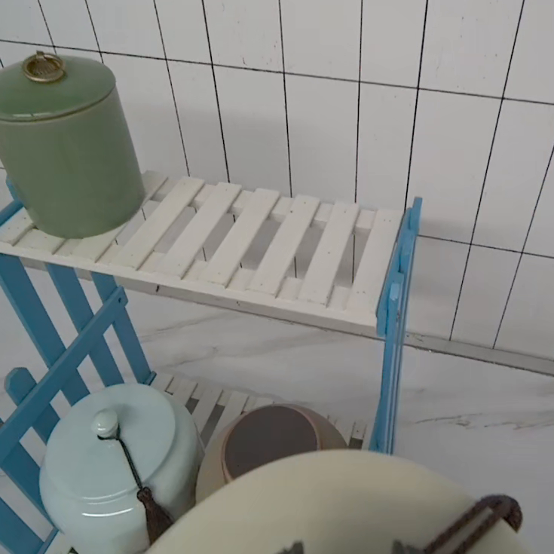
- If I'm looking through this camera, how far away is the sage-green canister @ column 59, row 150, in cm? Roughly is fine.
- 30 centimeters.
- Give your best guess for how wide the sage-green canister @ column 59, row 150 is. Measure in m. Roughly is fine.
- Best guess: 0.08 meters.
